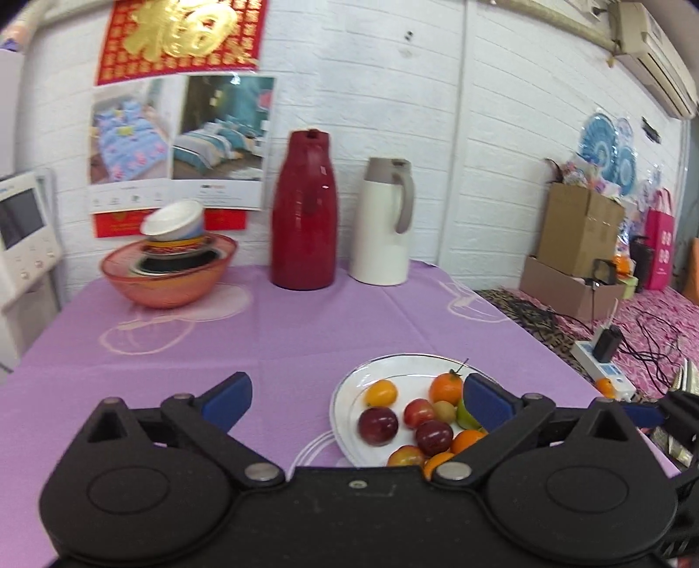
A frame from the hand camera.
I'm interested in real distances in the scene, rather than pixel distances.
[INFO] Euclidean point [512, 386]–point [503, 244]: 60.0 centimetres.
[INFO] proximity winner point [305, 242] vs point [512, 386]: Point [512, 386].
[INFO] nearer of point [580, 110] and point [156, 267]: Point [156, 267].
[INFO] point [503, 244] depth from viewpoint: 87.3 centimetres.
